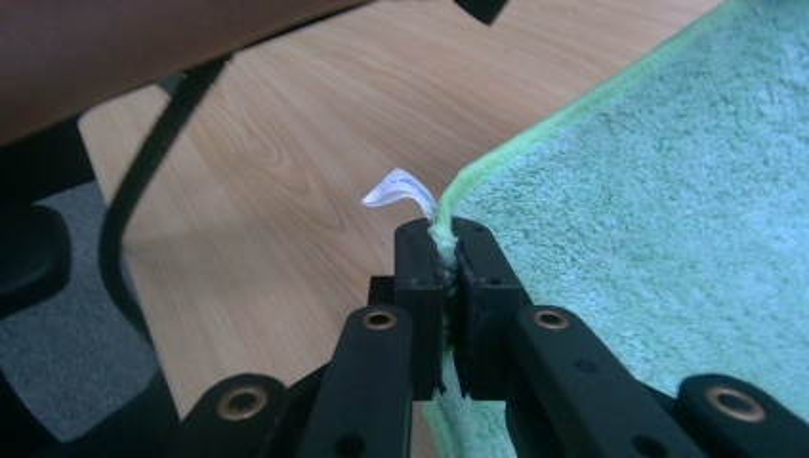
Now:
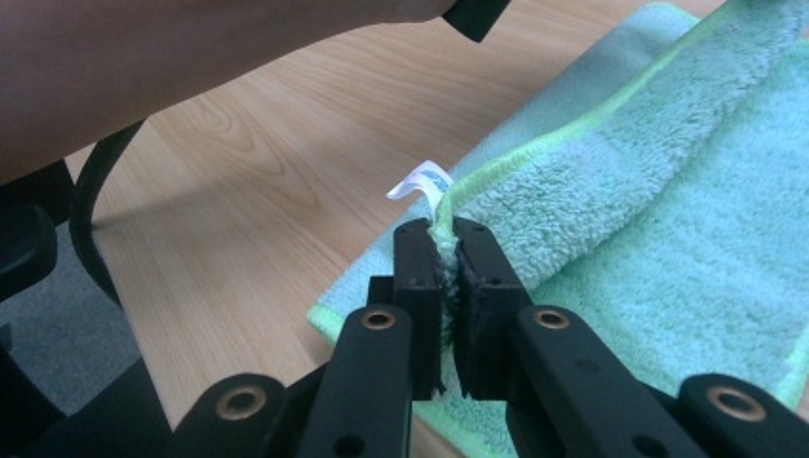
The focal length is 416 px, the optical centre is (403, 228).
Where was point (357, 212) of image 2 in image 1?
hidden
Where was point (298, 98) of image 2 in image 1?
[355, 139]
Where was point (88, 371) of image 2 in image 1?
[55, 358]
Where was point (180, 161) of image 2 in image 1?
[224, 192]
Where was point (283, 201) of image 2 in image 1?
[342, 262]
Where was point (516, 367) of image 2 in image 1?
on the gripper
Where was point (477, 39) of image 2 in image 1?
moved
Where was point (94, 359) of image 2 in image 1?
[63, 346]
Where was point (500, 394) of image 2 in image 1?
on the gripper
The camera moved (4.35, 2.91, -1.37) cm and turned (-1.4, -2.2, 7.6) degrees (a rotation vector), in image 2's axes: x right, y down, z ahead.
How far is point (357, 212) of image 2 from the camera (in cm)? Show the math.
Same point in image 1: hidden, so can't triangulate
Depth by eye ≈ 20.1 cm
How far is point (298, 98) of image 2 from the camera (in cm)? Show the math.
Same point in image 1: (355, 139)
Lens distortion: small
Without the rotation = (355, 139) rotated by (1.4, 2.2, -7.6) degrees = (359, 135)
Shift in x = 359 − 298 = 61 px
Pixels from centre = 359 − 403 = -44 px
Depth = (focal length × move right − pixels from centre × move ahead) / shift = (416 × 4.35 − (-44) × (-1.37)) / 61 = (1809.6 − 60.28) / 61 = 1749.32 / 61 = 28.7 cm
